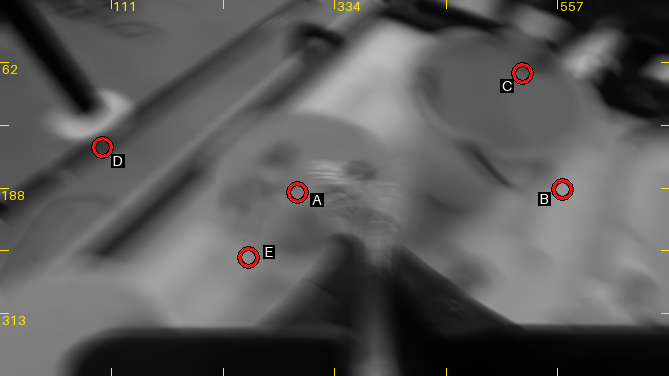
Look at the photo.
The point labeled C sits 0.36 metres from the camera.
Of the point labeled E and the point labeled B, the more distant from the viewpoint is the point labeled B.
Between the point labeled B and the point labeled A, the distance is 0.31 metres.
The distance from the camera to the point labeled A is 0.39 metres.
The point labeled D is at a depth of 1.57 metres.
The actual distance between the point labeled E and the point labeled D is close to 1.66 metres.
